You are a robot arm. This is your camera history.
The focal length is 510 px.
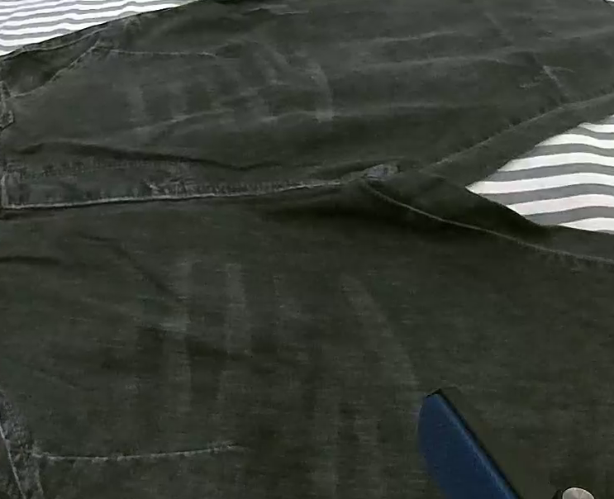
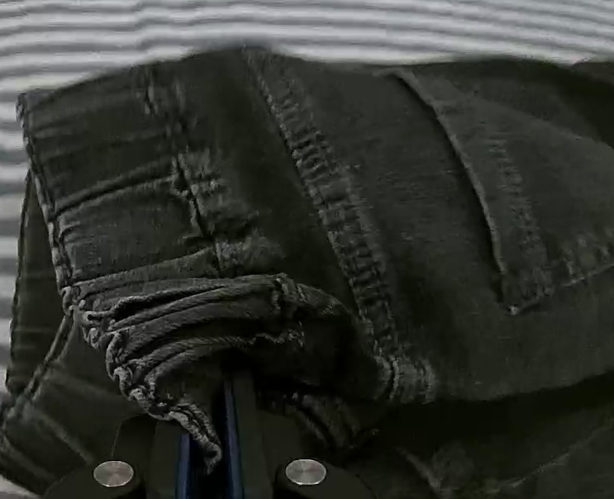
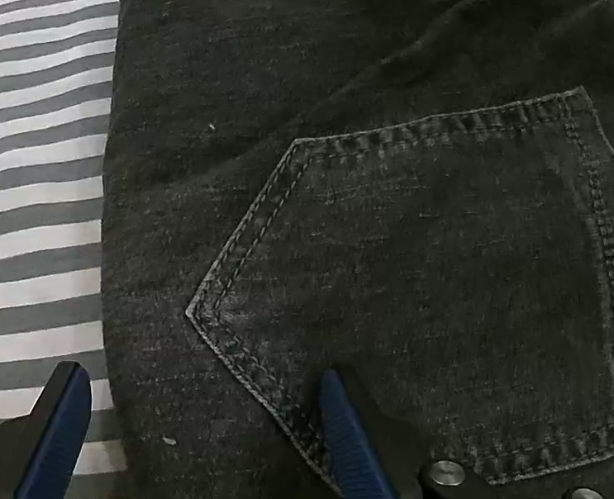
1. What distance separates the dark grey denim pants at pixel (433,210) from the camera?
13.8 centimeters
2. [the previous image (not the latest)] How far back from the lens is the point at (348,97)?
14.2 centimeters
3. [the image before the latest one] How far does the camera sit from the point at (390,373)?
11.3 centimeters
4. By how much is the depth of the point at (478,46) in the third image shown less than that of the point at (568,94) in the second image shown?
5.9 centimeters
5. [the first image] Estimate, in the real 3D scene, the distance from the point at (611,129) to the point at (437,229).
20.2 centimeters
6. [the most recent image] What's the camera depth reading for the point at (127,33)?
15.4 centimeters
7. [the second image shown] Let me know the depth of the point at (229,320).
10.3 centimeters
